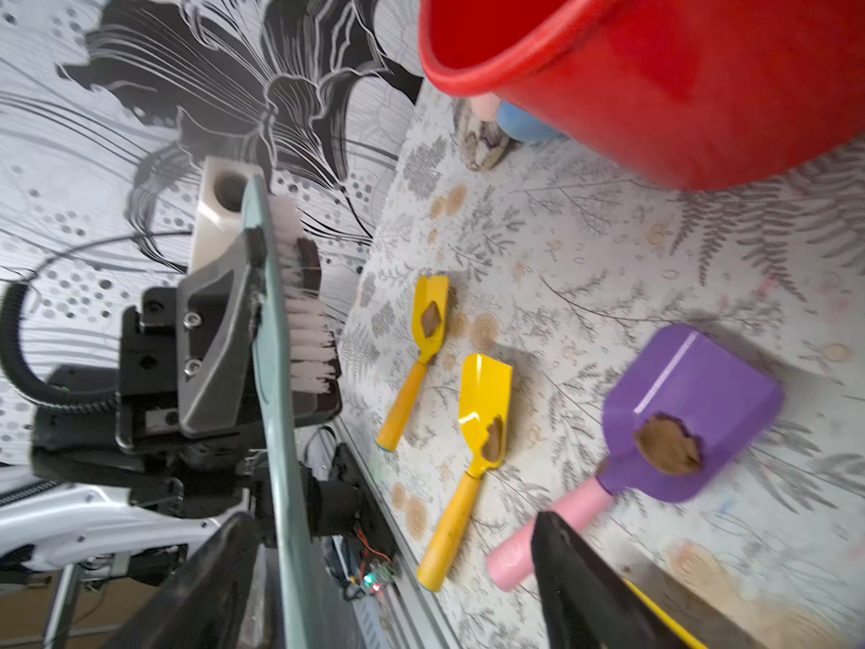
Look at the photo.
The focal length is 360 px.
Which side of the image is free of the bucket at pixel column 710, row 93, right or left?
left
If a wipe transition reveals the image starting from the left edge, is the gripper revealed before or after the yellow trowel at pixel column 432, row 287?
before
